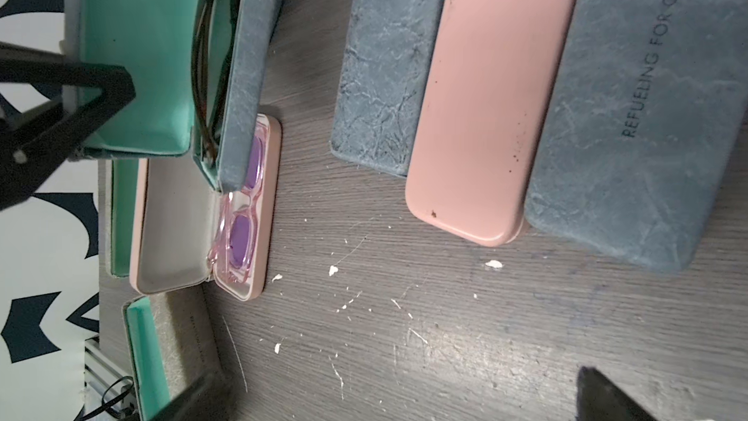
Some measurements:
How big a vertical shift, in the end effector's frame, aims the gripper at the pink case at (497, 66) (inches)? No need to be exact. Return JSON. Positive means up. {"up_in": 2}
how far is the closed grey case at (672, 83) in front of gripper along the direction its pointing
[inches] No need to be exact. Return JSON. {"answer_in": 3}
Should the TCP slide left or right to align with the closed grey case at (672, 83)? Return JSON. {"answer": "right"}
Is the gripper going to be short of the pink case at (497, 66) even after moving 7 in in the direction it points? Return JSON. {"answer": false}
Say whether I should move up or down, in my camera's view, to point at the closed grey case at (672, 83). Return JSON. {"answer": "up"}
